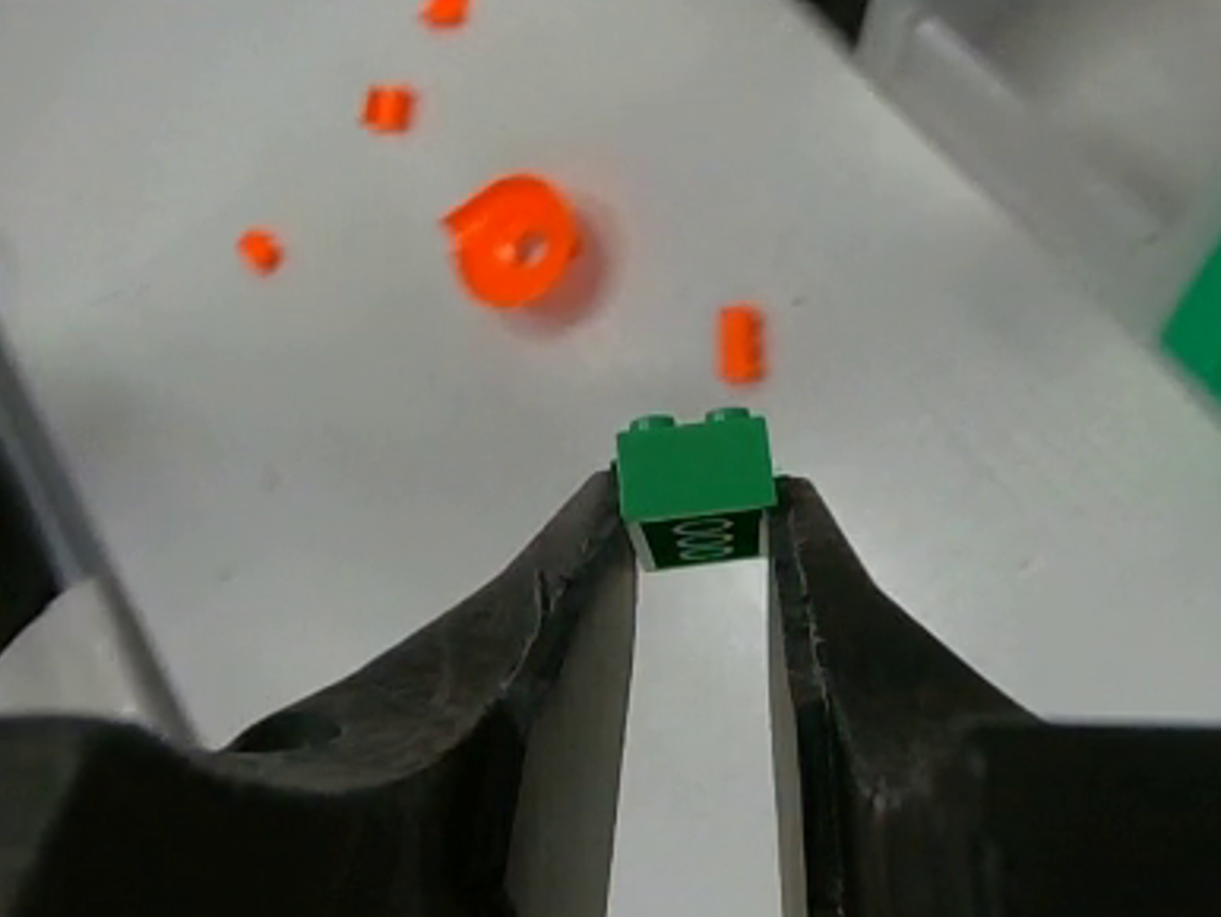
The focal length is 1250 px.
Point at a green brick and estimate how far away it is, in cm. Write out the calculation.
Location: (697, 482)
Edge pixels: (620, 497), (774, 479)
Size in the image = sqrt((774 - 620)**2 + (497 - 479)**2) = 155 px
Actual size ~ 1.6 cm
Distance from the camera = focal length * actual size / size in the image = 1250 * 1.6 / 155 = 12.9 cm
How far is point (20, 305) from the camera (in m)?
0.559
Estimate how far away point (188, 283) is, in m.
0.514
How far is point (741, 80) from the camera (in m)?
0.418
